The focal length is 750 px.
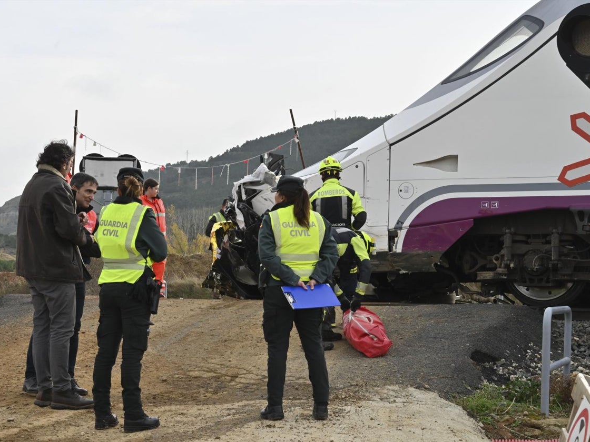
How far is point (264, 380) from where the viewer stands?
23.0 feet

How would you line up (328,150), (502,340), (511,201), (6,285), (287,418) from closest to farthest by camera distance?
(287,418) → (502,340) → (511,201) → (6,285) → (328,150)

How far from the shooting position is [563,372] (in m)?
6.54

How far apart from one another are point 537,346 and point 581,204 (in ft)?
6.33

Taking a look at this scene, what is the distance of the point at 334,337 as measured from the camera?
317 inches

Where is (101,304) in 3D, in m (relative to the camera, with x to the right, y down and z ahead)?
(-1.36, 0.59, 5.32)

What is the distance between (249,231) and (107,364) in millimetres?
6024

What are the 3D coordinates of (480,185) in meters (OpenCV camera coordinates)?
(2.37, -0.45, 9.59)

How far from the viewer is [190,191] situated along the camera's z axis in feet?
241

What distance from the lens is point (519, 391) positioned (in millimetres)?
6505

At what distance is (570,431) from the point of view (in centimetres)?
382

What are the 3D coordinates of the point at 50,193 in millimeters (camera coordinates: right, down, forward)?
(-1847, -205, 5710)

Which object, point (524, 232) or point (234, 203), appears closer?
point (524, 232)

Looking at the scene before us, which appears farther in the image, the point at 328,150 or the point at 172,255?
the point at 328,150

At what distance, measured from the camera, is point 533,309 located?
9.40 m

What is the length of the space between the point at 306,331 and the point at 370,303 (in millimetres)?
5124

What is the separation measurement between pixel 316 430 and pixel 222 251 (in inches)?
273

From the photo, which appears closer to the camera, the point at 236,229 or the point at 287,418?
the point at 287,418

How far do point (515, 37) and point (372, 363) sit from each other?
5168 mm

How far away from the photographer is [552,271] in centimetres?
967

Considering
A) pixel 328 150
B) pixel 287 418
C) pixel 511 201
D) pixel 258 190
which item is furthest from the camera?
pixel 328 150

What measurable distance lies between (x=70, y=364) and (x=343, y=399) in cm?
229

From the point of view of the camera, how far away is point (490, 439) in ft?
17.5
